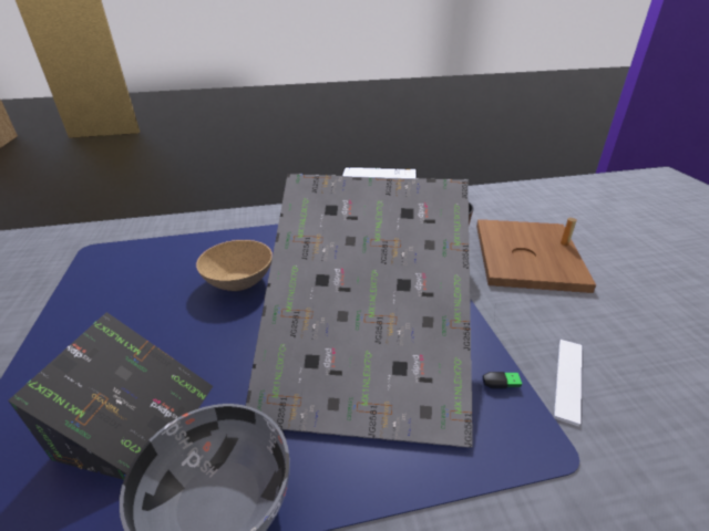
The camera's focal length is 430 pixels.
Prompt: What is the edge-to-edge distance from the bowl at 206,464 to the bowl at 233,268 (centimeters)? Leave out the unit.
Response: 16

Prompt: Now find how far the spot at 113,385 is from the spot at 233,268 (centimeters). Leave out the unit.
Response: 21

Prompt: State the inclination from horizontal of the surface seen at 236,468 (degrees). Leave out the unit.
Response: 2

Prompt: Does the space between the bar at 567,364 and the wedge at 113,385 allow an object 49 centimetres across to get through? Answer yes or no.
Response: No

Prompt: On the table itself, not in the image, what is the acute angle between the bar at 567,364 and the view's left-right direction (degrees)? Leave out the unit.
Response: 66

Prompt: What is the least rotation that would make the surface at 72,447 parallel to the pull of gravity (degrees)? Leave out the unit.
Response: 0

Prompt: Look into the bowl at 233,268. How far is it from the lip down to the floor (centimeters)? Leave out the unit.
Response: 3

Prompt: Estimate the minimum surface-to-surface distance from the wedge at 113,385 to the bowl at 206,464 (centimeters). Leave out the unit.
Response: 2

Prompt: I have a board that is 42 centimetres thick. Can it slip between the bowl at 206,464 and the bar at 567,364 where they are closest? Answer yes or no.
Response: No

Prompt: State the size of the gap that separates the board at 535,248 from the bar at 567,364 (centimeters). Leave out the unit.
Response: 8

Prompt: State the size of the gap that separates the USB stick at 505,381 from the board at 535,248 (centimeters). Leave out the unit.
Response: 14

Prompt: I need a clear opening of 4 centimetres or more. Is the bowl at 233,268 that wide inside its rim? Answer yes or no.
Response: Yes

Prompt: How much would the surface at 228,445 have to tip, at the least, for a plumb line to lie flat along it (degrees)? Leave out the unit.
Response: 51

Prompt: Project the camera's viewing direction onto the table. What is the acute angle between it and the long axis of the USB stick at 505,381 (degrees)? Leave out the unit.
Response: 89

